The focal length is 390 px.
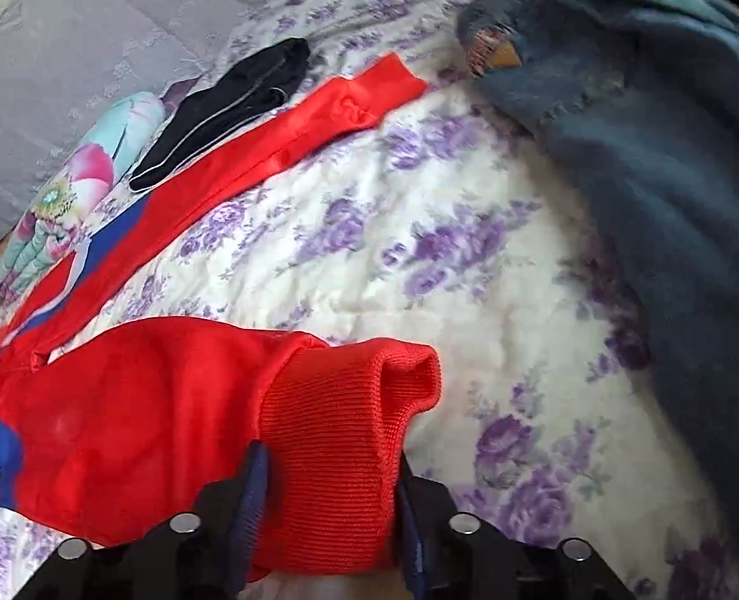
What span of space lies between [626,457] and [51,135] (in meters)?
1.206

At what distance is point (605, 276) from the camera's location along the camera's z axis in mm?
112

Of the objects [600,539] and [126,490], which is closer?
[600,539]

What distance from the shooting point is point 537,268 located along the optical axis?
0.129 metres

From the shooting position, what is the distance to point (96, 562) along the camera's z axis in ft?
0.162

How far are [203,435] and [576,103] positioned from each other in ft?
0.665

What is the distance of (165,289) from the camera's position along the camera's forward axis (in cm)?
23.4

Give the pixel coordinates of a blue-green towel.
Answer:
(668, 147)

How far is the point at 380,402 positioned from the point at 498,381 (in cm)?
3.8

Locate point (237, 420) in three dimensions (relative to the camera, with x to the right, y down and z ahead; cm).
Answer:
(-4.4, 4.0, 11.8)

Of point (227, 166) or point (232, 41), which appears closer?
point (227, 166)

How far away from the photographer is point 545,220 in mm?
140

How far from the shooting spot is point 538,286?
0.124 metres

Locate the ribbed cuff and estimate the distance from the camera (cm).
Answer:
(342, 429), 9.5 cm

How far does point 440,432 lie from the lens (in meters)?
0.107

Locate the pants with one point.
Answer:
[123,423]

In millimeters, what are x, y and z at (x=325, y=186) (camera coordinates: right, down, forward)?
(-26, -70, 228)

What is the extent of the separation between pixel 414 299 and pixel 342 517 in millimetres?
84

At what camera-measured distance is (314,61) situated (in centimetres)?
47.2

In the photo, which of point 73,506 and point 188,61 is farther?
point 188,61
